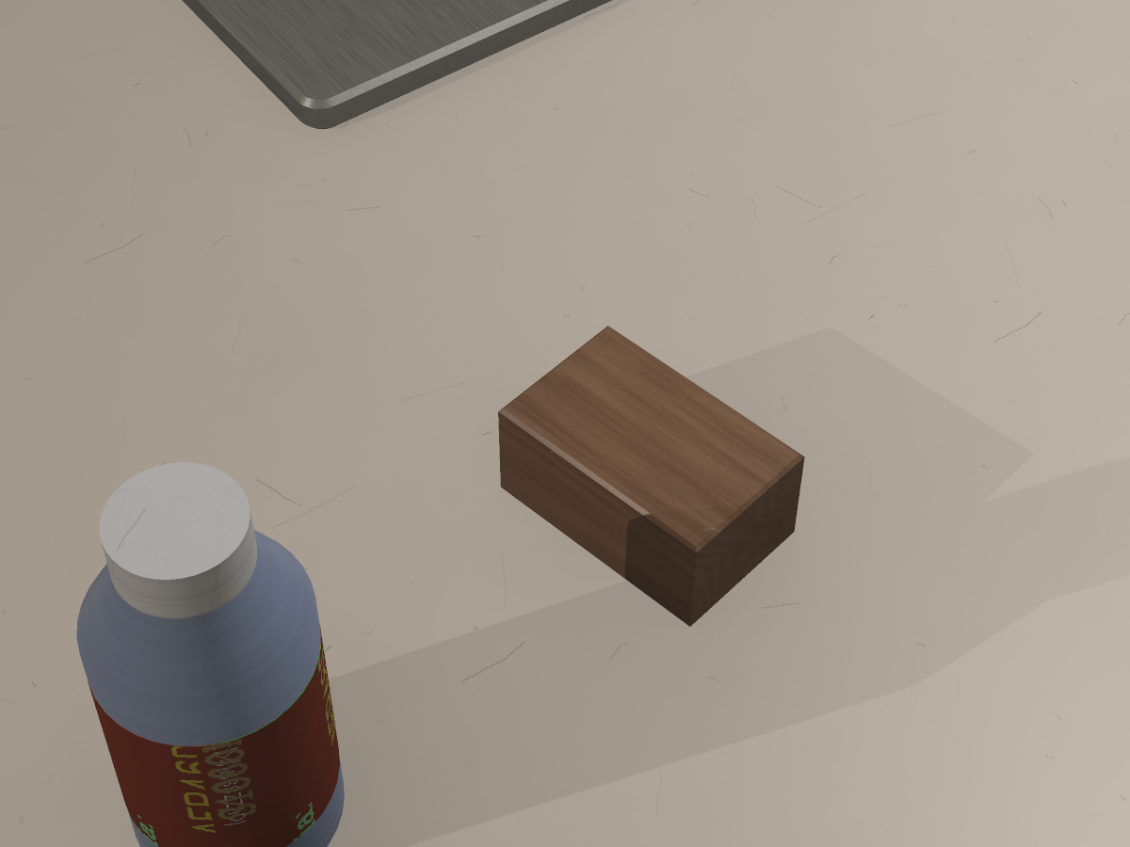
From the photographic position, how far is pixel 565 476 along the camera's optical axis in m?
0.53

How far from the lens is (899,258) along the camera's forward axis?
0.62 metres

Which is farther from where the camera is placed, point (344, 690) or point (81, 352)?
point (81, 352)

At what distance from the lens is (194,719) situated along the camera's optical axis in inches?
16.55

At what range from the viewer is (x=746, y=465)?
0.52 meters

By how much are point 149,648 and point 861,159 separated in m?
0.32

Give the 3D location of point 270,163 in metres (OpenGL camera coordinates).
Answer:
(-0.092, 0.081, -0.643)

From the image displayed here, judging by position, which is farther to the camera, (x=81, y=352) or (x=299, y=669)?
(x=81, y=352)

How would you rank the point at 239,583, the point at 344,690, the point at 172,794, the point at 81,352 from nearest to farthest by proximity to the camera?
the point at 239,583 → the point at 172,794 → the point at 344,690 → the point at 81,352

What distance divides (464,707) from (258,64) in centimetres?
25.0

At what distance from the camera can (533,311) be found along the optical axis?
60.1 cm

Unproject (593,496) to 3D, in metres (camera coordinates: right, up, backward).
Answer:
(0.007, -0.019, -0.522)

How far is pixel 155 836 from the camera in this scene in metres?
0.46

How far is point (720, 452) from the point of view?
1.714 feet

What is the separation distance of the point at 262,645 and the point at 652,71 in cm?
31.2

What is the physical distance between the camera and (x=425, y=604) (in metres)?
0.53

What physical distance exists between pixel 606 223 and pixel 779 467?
5.31 inches
